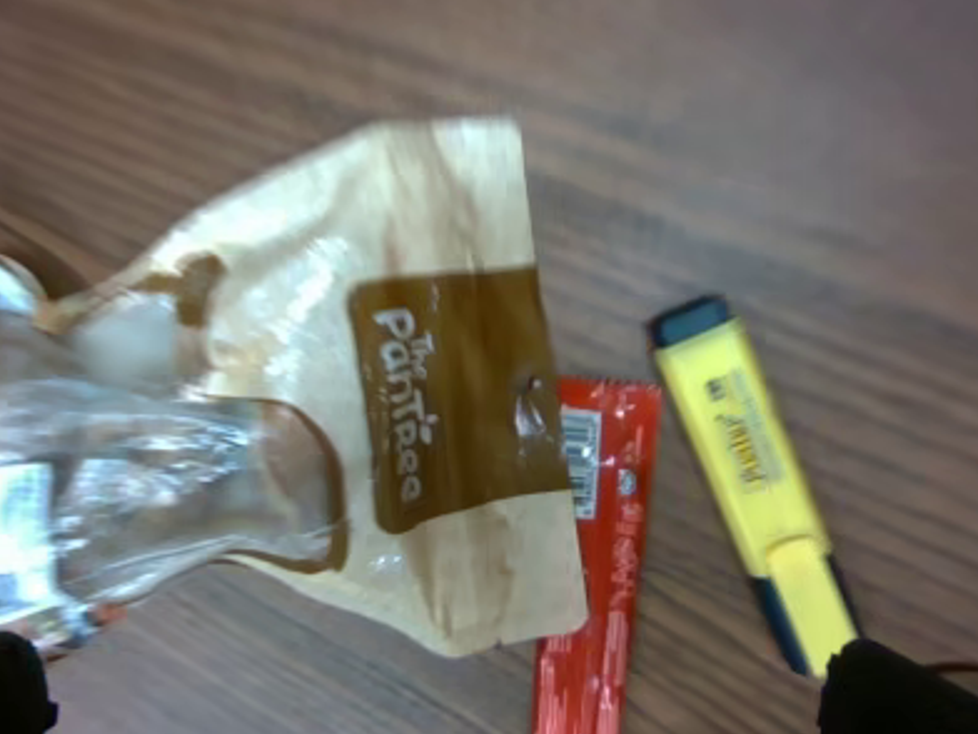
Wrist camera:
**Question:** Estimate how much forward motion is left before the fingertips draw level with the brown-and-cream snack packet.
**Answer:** The forward offset of the brown-and-cream snack packet from the gripper's fingertips along the gripper's axis is 0.145 m.

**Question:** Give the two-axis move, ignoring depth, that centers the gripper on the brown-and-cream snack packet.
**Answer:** In its own frame, the gripper should go toward the brown-and-cream snack packet by 0.028 m to the left and 0.004 m up.

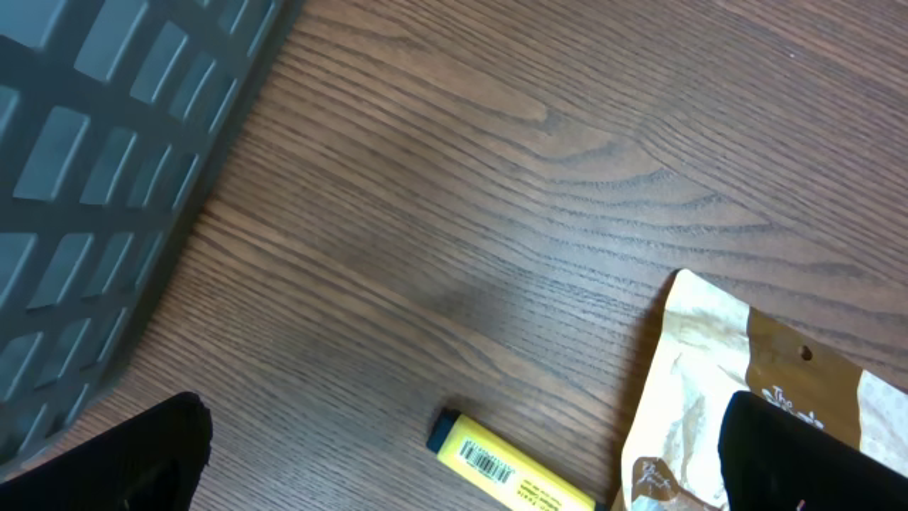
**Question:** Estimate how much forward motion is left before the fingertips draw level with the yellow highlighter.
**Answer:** The forward offset of the yellow highlighter from the gripper's fingertips along the gripper's axis is 0.088 m.

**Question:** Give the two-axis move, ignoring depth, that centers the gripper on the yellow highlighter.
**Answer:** In its own frame, the gripper should go toward the yellow highlighter by 0.012 m to the right and 0.114 m down.

